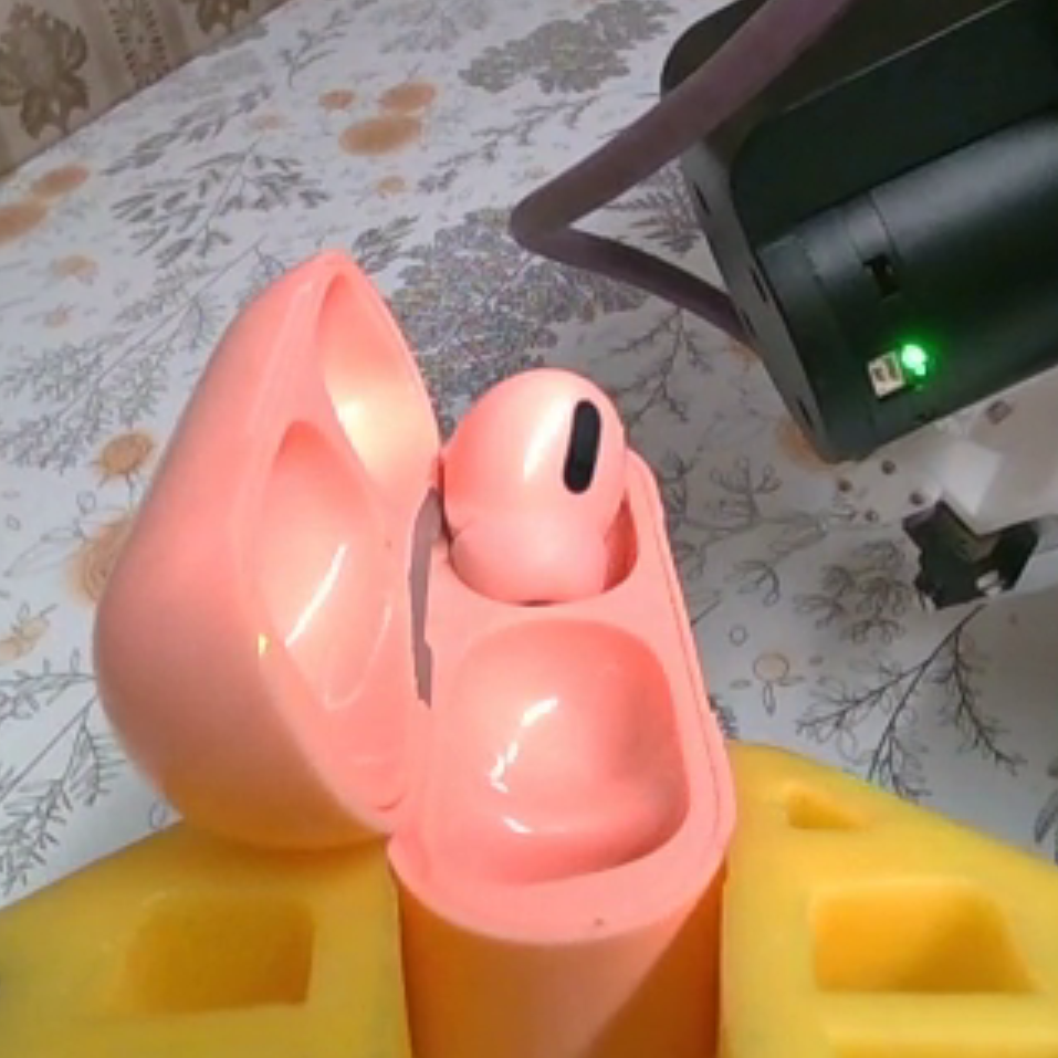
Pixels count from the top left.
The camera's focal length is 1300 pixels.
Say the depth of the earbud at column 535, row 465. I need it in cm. Maybe 10.1 centimetres.
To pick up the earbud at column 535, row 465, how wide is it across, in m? Just about 0.015 metres.
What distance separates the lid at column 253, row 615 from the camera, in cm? I'd estimate 6.6 centimetres.
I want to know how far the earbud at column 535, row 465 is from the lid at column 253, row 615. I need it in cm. Around 3.8 centimetres.
